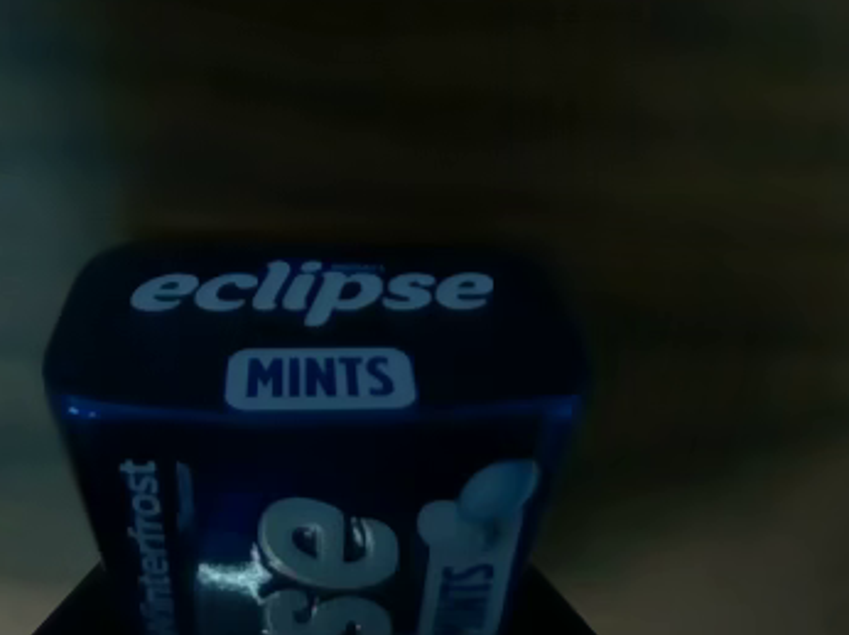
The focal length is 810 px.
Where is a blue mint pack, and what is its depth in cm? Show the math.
Pixel: (317, 395)
Endpoints: (79, 485), (548, 485)
Apparent size = 548 − 79 = 469 px
Actual size ≈ 3.4 cm
Distance from the camera = focal length × actual size / apparent size = 810 × 3.4 / 469 = 5.9 cm
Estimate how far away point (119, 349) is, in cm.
6.0
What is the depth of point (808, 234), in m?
0.075
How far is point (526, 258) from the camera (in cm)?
7.5
